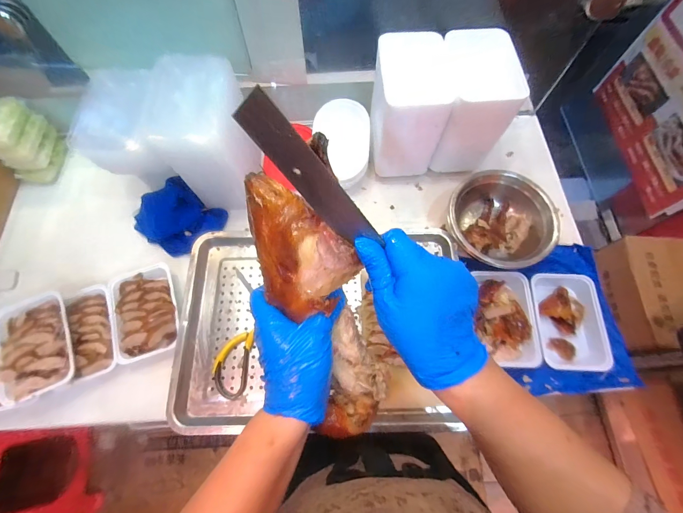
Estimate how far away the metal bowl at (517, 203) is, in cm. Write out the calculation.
Edges: (446, 220), (560, 220)
Real size ≈ 21.3 cm
Size in pixels = 560 − 446 = 114 px
Focal length ≈ 320 px
Depth = focal length × real size ÷ size in pixels = 320 × 21.3 ÷ 114 = 59.8 cm
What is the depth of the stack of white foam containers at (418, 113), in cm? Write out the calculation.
Edges: (413, 32), (413, 176)
Real size ≈ 27.5 cm
Size in pixels = 176 − 32 = 144 px
Depth = focal length × real size ÷ size in pixels = 320 × 27.5 ÷ 144 = 61.1 cm
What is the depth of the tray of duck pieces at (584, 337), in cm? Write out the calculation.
Edges: (561, 273), (581, 371)
Real size ≈ 17.5 cm
Size in pixels = √((581 − 561)² + (371 − 273)²) = 100 px
Depth = focal length × real size ÷ size in pixels = 320 × 17.5 ÷ 100 = 56.0 cm
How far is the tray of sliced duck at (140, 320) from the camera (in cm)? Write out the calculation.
Edges: (139, 270), (149, 357)
Real size ≈ 15.9 cm
Size in pixels = √((149 − 139)² + (357 − 270)²) = 88 px
Depth = focal length × real size ÷ size in pixels = 320 × 15.9 ÷ 88 = 57.8 cm
